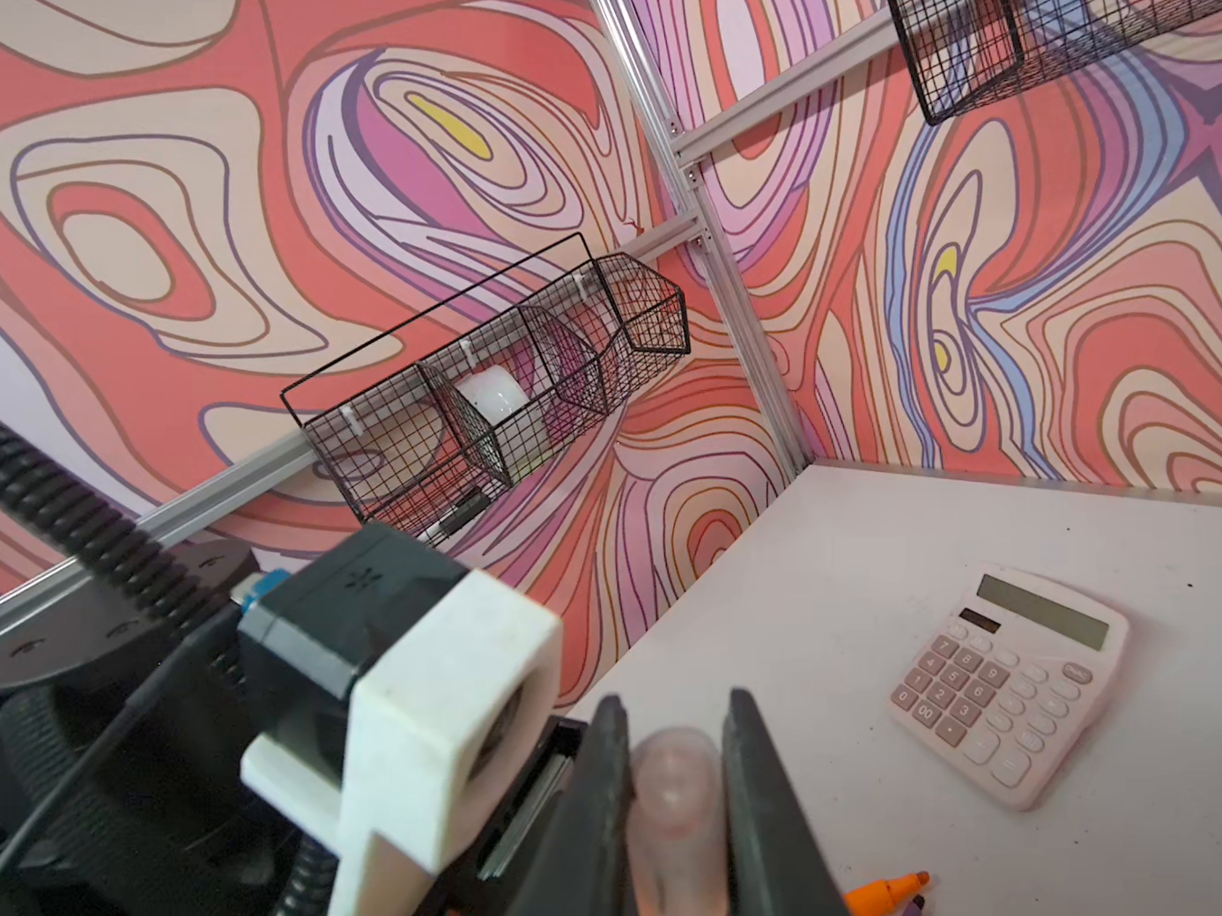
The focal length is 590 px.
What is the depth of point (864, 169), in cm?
64.4
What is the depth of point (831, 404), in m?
0.843
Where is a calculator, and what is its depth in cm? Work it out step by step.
Position in the image: (1003, 689)
Edges: (950, 763), (1074, 591)
Apparent size = √((1074 − 950)² + (763 − 591)²) = 212 px
True size ≈ 14.8 cm
Distance = focal length × true size ÷ apparent size = 590 × 14.8 ÷ 212 = 41.2 cm
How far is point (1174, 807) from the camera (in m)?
0.338
